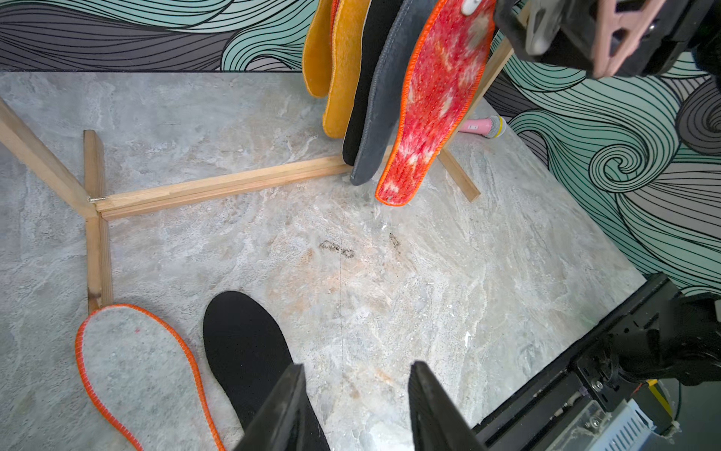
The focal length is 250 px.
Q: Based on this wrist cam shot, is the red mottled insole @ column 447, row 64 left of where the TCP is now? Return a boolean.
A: False
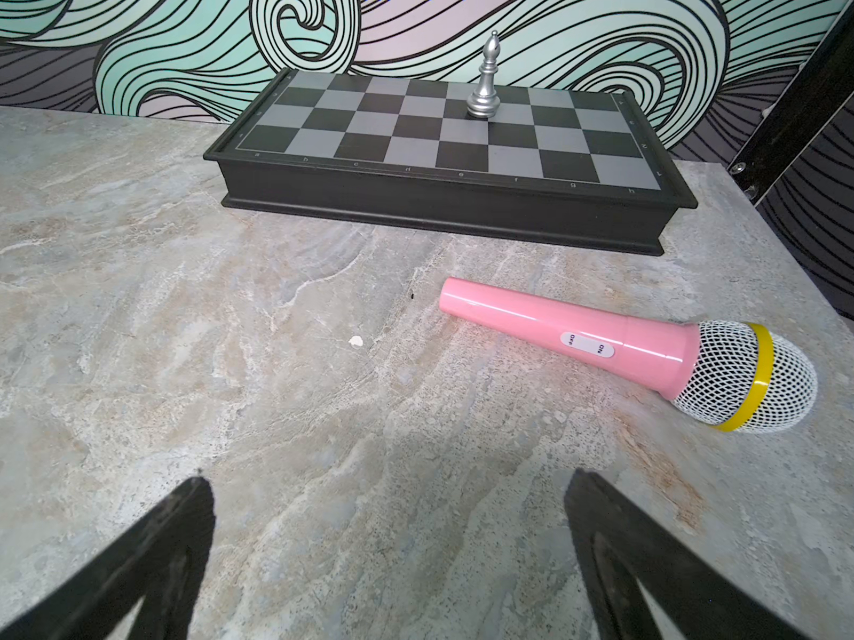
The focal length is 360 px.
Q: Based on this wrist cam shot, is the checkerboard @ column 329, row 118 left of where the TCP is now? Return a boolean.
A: True
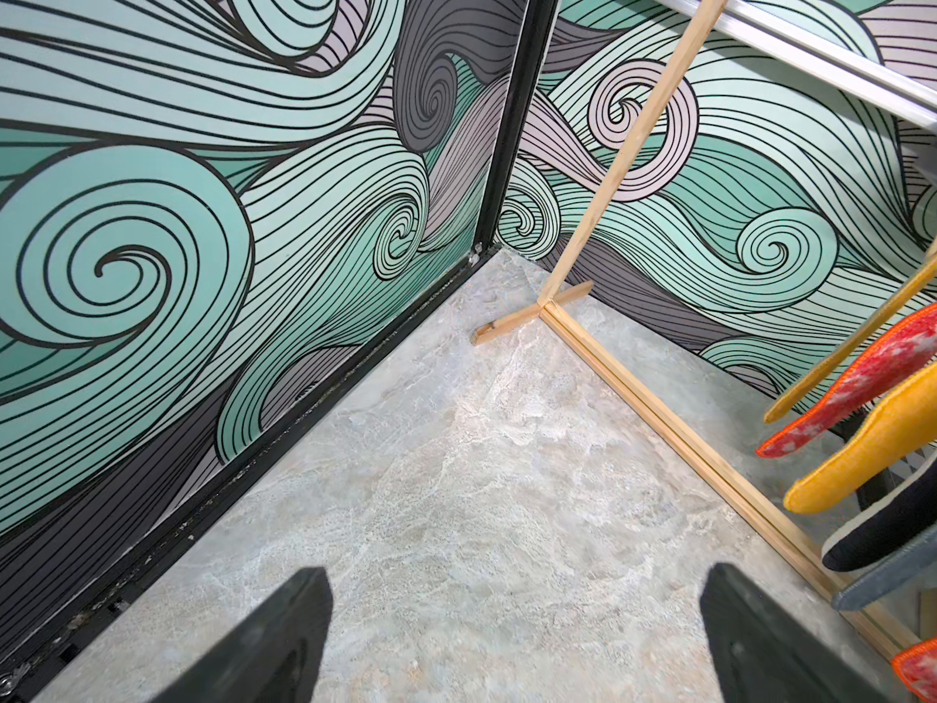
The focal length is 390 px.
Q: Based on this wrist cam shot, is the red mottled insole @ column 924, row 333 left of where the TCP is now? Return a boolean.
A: False
